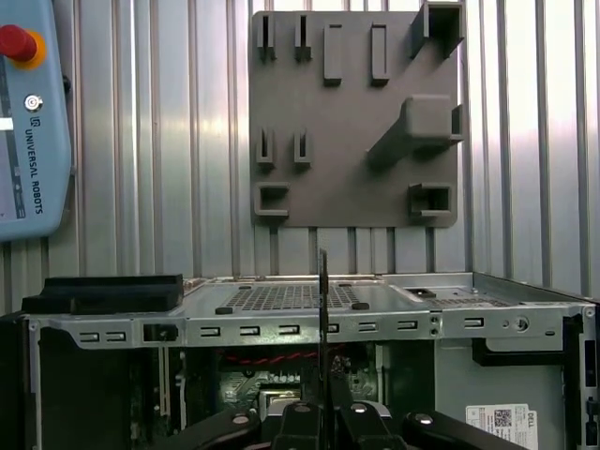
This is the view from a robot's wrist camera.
Q1. How far is pixel (x=240, y=80) from where the picture was taken?
A1. 0.375 meters

Q2. Work out how far pixel (x=402, y=211) is from the camera's viewpoint.
A2. 0.370 meters

Q3. Please tell me the depth of pixel (x=464, y=193) as seen from the camera.
A3. 0.374 meters

Q4. Give the depth of pixel (x=196, y=223) relative to the camera.
A4. 0.375 meters

